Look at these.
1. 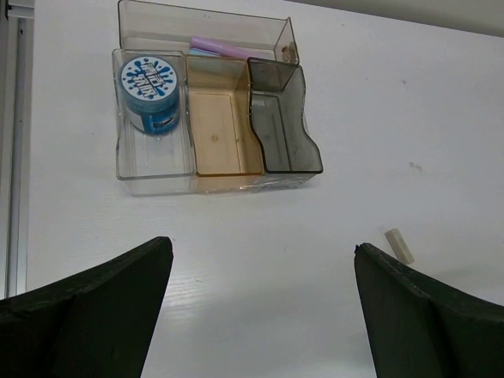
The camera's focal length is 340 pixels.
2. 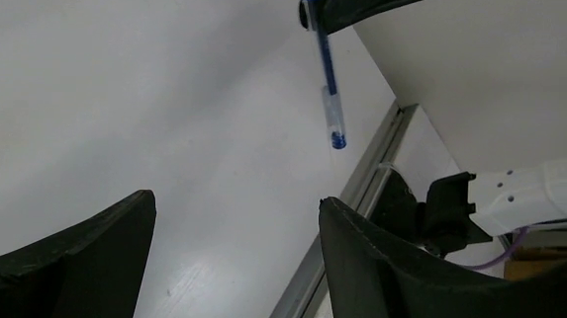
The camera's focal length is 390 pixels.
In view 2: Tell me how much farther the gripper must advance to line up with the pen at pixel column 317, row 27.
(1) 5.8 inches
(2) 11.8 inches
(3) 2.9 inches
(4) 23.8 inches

3

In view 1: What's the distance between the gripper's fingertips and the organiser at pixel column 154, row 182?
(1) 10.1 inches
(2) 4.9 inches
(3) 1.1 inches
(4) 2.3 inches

1

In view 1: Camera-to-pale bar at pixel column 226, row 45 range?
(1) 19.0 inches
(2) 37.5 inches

1

